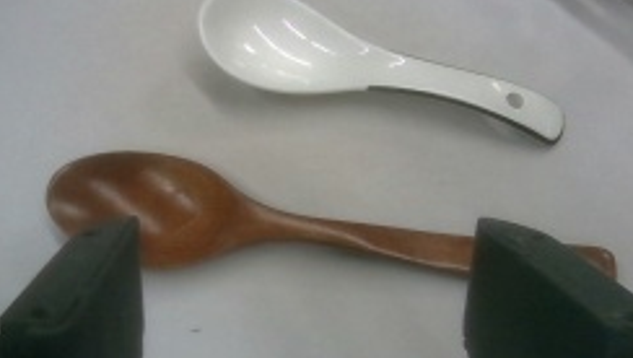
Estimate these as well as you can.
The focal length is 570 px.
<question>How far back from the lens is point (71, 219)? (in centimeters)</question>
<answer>17.8 centimeters.</answer>
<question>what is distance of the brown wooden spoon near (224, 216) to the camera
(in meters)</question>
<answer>0.182 meters.</answer>
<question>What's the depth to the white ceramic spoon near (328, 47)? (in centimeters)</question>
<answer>21.4 centimeters.</answer>
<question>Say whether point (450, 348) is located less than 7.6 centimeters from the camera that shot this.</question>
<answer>Nope.</answer>
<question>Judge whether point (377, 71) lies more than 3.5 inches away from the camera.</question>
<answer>Yep.</answer>
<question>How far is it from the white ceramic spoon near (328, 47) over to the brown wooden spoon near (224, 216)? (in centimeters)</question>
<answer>7.6 centimeters.</answer>
